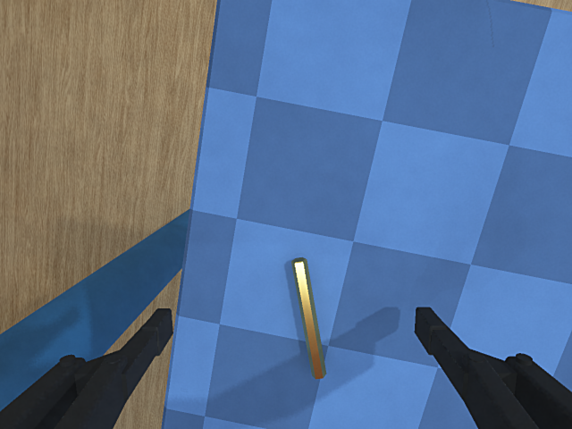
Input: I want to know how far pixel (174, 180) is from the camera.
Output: About 94.1 cm.
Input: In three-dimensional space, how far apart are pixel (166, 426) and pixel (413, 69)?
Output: About 21.0 cm.
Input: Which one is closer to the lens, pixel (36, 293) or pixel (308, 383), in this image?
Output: Pixel (308, 383).
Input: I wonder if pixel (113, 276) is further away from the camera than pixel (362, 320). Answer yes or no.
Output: Yes.
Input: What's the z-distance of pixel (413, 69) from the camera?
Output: About 14.9 cm.
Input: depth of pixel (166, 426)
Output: About 19.3 cm.
